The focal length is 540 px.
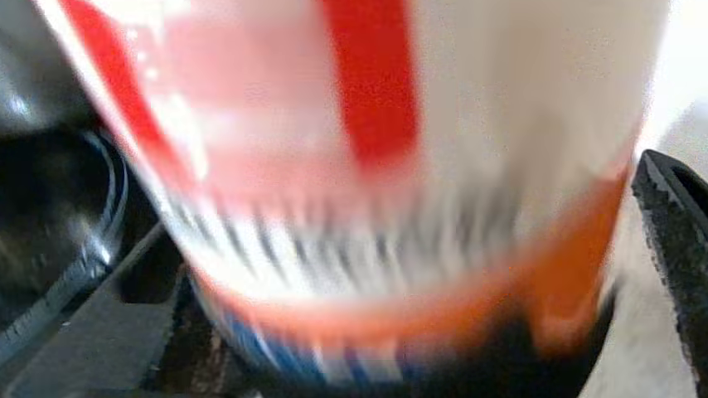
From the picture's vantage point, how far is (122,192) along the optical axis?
264 mm

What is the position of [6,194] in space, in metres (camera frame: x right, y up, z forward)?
(-0.164, 0.003, 0.271)

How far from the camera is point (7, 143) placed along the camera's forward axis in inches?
11.70

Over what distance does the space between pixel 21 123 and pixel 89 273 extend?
103mm

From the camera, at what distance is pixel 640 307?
17.9cm

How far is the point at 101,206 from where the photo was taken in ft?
0.850

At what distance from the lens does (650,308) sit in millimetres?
177

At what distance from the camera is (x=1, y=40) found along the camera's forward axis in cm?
24.6

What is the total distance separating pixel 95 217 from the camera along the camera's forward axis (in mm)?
253

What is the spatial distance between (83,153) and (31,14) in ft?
0.232

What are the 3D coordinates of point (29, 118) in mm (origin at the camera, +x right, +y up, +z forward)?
(-160, 40, 280)

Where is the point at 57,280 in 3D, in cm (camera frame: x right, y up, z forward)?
(-11.8, -3.3, 23.0)

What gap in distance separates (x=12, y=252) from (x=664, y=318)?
260 mm

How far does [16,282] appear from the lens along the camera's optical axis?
0.232m

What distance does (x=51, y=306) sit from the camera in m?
0.219
